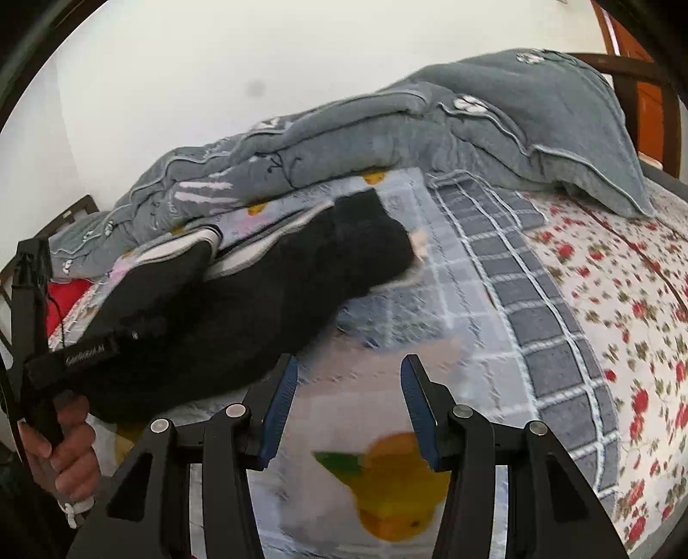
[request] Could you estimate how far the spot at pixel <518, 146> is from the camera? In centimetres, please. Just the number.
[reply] 31.8
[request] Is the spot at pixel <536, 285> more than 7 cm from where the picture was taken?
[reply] Yes
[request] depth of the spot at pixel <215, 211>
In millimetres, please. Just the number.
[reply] 504
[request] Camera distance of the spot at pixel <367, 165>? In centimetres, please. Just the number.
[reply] 43.7
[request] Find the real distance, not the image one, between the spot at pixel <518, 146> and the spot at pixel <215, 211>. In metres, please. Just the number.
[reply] 0.599
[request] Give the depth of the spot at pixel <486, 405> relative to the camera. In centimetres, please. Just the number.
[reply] 12.3
